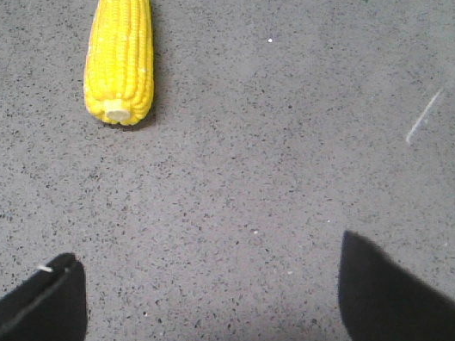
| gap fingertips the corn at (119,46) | 9.6 in |
